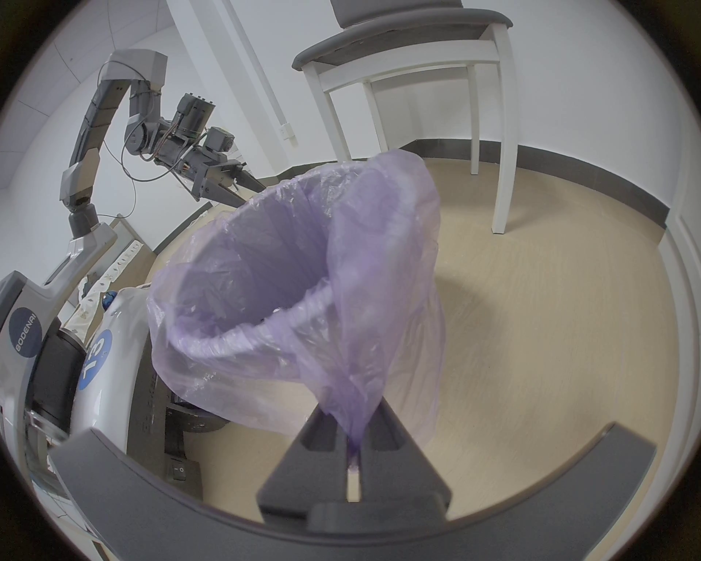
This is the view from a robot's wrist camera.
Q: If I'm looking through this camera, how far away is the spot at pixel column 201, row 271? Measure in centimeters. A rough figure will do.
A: 15 cm
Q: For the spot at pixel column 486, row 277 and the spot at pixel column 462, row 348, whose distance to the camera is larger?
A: the spot at pixel column 486, row 277
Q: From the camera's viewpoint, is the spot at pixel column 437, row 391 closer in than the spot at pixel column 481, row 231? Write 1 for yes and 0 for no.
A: 1
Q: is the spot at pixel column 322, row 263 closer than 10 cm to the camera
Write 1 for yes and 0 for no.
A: 0
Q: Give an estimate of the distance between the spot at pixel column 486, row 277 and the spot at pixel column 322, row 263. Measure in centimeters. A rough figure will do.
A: 30 cm
